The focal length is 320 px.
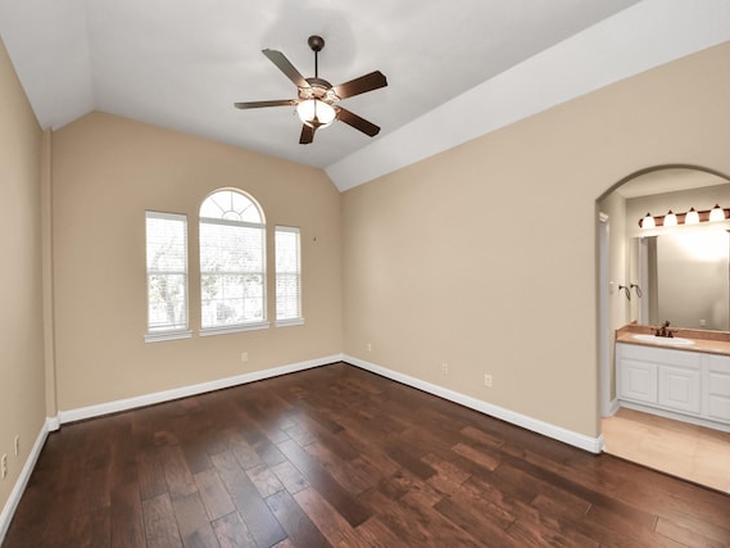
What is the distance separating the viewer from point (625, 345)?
3.48 meters

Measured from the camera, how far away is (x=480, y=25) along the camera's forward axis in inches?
89.5

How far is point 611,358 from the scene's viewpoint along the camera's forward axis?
135 inches

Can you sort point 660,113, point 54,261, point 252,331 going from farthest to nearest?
point 252,331 > point 54,261 > point 660,113

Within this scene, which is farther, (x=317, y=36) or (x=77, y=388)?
(x=77, y=388)

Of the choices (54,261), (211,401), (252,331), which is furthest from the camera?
(252,331)

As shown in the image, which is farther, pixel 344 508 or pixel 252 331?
pixel 252 331

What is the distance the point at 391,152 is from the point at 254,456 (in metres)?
3.75

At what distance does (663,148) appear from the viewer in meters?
2.24

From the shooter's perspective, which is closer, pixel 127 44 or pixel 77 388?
pixel 127 44

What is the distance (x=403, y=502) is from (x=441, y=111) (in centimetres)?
356

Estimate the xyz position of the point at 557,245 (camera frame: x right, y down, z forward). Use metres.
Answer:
(1.74, -0.26, 2.80)

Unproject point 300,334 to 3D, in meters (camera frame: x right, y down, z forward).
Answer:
(-1.01, 0.95, 5.02)

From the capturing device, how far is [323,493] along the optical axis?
2.17 metres

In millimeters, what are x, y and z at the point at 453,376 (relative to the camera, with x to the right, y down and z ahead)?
(1045, 1205, 3686)

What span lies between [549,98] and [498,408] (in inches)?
118

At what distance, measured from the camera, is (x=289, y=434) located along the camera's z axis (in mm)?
3000

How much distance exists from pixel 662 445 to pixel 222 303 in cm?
494

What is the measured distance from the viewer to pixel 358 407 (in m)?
3.58

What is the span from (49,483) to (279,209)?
3.65m

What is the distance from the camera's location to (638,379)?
3.40 m

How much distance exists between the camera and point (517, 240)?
3082 millimetres

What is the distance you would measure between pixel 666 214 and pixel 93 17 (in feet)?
19.2
